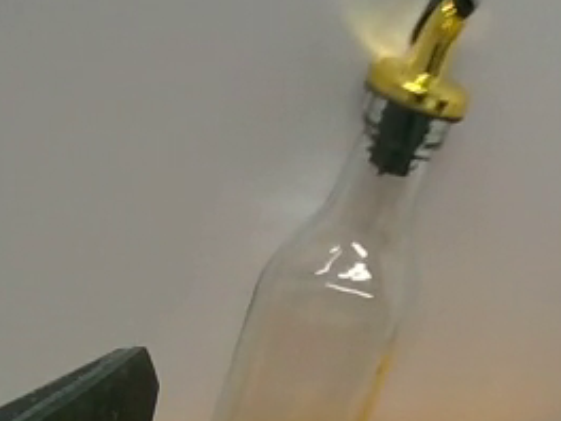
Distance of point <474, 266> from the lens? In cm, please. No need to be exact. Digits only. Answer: 36
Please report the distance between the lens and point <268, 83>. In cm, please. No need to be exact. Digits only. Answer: 27
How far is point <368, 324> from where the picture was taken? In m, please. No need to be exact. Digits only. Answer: 0.33
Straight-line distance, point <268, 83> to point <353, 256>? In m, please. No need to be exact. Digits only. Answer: 0.08
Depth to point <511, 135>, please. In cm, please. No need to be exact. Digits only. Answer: 32
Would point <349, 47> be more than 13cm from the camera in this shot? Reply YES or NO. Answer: YES
